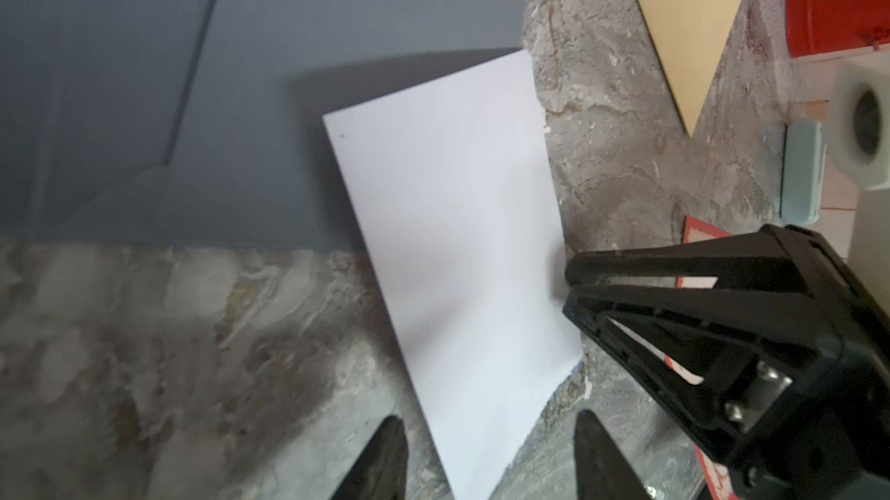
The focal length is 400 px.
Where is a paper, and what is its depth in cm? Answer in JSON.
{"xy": [440, 149], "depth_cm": 12.0}
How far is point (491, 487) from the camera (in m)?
0.149
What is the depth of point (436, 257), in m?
0.123
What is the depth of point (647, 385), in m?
0.144
